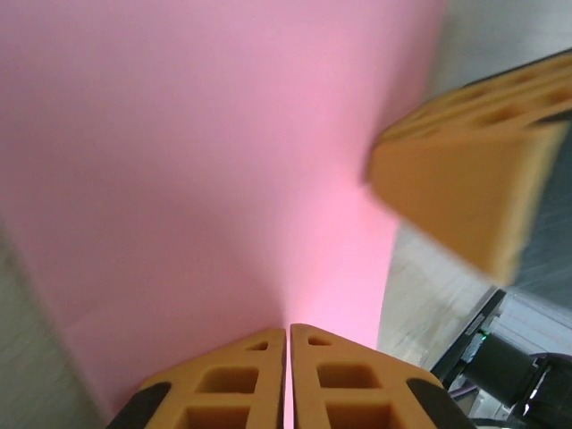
- far object the surface at (542, 117) vs the surface at (372, 180): the surface at (372, 180)
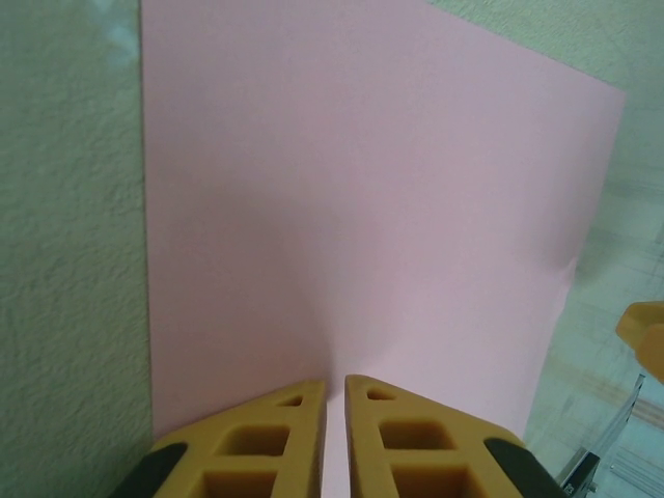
- far object the surface at (581, 267) vs the surface at (227, 343): the surface at (581, 267)
